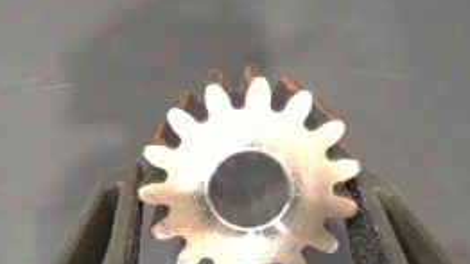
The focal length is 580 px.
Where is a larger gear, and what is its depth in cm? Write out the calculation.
Pixel: (248, 227)
Endpoints: (209, 258), (295, 93)
Span in the image = sqrt((295 - 209)**2 + (258 - 93)**2) = 186 px
Actual span ~ 3.5 cm
Depth = focal length * actual span / span in the image = 580 * 3.5 / 186 = 10.9 cm
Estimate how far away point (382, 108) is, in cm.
18.5
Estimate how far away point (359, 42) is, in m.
0.179
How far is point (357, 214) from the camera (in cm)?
10.8
